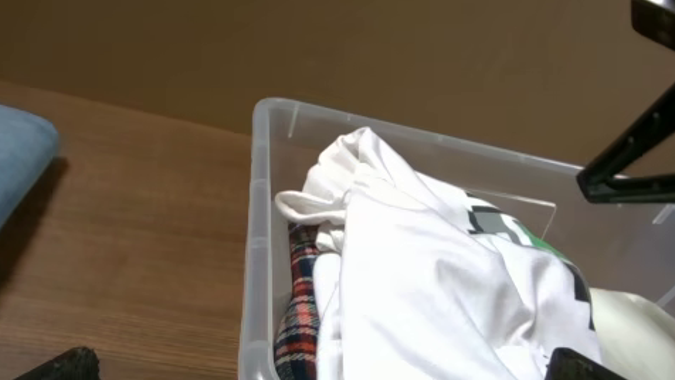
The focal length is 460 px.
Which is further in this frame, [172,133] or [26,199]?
[172,133]

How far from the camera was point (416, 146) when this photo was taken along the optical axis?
384 mm

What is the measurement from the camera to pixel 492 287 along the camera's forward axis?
0.715ft

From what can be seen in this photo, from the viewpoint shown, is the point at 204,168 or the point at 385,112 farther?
the point at 385,112

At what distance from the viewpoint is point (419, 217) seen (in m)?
0.246

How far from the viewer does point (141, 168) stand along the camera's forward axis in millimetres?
471

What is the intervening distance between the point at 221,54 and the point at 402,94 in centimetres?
23.2

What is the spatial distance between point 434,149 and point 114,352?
280mm

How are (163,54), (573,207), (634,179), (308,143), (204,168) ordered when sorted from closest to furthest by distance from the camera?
(634,179)
(308,143)
(573,207)
(204,168)
(163,54)

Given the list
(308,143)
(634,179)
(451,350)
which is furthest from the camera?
(308,143)

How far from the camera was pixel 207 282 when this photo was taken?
13.84 inches

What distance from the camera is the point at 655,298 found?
1.333ft

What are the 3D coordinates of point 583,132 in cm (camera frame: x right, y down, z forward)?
(34.5, -8.0, 65.3)

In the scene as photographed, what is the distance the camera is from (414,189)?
0.939 feet

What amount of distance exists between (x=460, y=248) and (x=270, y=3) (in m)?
0.418

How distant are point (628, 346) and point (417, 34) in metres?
0.401

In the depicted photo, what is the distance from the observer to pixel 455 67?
1.944ft

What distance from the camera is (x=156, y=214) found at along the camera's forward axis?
1.347 ft

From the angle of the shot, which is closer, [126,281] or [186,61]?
[126,281]

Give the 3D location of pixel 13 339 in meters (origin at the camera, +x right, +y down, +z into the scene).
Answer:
(-0.194, 0.089, 0.265)

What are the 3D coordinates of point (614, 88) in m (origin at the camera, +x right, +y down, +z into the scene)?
(0.369, -0.135, 0.623)

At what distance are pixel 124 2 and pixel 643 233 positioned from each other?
23.38 inches

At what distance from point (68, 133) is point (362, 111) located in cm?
34.8
